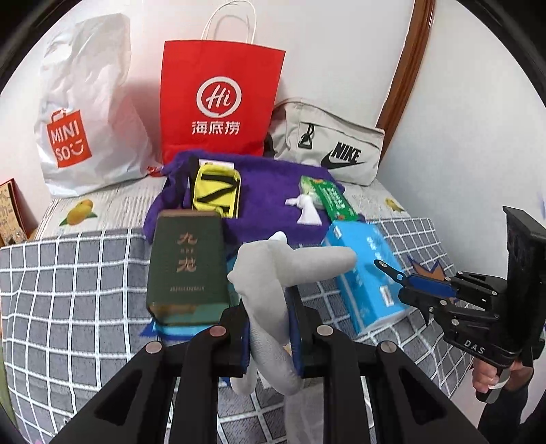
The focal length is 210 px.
What is the true 3D distance from pixel (160,151) to the green packet at (329,195) (meters)?
0.367 meters.
What is the true 3D distance from the beige Nike bag at (331,147) to the white soft cloth at (273,276) (meters)?
0.438 meters.
What is the true 3D distance from the yellow pouch at (216,193) to pixel (247,306) (meters)?
0.240 meters.
What is the true 3D distance from the red paper bag at (217,102) to the blue tissue pack at (367,273) (meters)?
0.379 meters.
What is the true 3D distance from the dark green tin box at (186,269) to the small white cloth at (306,208) (meters)?
0.229 meters.
What is the true 3D distance from pixel (348,116) to the purple towel at (269,198) (meters)?
0.467 meters.
